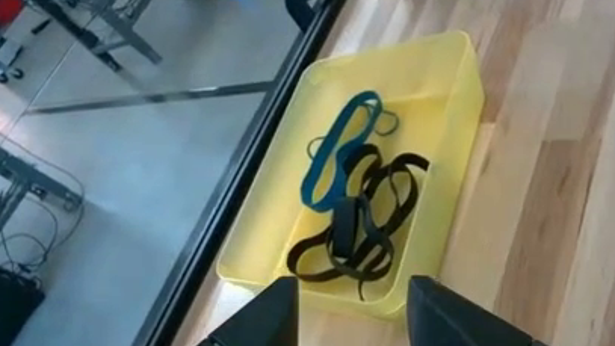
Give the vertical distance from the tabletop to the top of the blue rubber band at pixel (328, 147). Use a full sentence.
Measured up from the tabletop, the highest point of the blue rubber band at pixel (328, 147) is at 0.9 inches.
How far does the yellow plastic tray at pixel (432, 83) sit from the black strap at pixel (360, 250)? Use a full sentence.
The distance of the black strap at pixel (360, 250) from the yellow plastic tray at pixel (432, 83) is about 7.3 inches.
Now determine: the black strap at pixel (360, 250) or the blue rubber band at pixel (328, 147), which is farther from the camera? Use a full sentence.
Looking at the black strap at pixel (360, 250) and the blue rubber band at pixel (328, 147), the one further back is the blue rubber band.
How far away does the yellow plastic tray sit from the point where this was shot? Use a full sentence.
Along the camera's viewing axis, the yellow plastic tray is 19.1 inches out.
